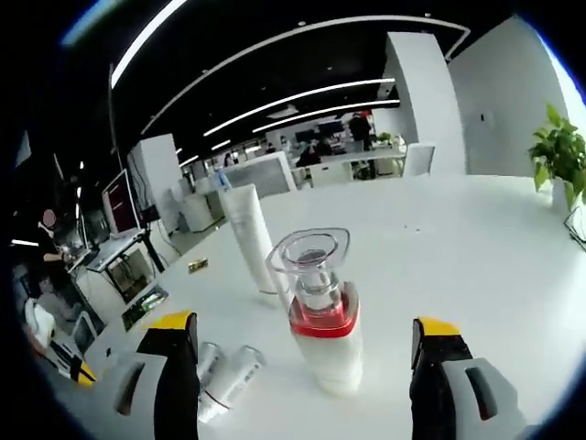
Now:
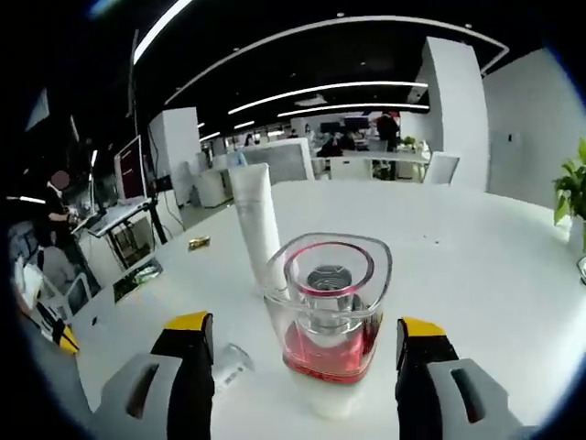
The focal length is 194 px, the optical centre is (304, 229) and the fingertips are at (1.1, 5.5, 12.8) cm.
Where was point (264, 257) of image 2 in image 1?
[262, 264]
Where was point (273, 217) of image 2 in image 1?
[265, 229]
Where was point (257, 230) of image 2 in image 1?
[253, 242]
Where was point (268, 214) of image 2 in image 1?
[261, 227]
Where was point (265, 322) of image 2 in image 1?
[270, 322]
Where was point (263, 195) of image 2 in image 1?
[254, 211]
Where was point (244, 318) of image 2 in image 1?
[251, 322]
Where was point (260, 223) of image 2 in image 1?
[255, 235]
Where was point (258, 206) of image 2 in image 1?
[251, 221]
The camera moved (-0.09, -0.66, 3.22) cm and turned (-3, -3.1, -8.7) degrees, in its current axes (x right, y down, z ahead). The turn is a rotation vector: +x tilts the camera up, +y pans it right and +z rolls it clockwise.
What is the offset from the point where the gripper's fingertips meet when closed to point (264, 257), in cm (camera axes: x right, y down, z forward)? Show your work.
In image 1: (262, 264)
Lens distortion: too large to triangulate
Depth by eye ≈ 21.3 cm
Right of the camera ≈ -4.6 cm
Down from the camera ≈ 3.1 cm
Offset = (right, down, depth) - fingertips = (-4.6, 3.1, 21.3) - (1.1, 5.5, 12.8) = (-5.7, -2.4, 8.5) cm
Between the fingers? no
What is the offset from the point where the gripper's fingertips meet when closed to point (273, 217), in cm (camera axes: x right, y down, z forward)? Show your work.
In image 1: (265, 229)
Lens distortion: small
Without the rotation = (265, 229) rotated by (3, 3.1, 8.7) degrees = (277, 214)
Parallax in x = 277 - 273 = 4 px, too small to triangulate
Depth by eye ≈ 20.0 cm
Right of the camera = (x - centre x) * depth / focal length = (273 - 304) * 20.0 / 194 = -3.2 cm
Down from the camera = (y - centre y) * depth / focal length = (217 - 229) * 20.0 / 194 = -1.2 cm
Offset = (right, down, depth) - fingertips = (-3.2, -1.2, 20.0) - (1.1, 5.5, 12.8) = (-4.3, -6.7, 7.2) cm
Between the fingers? no
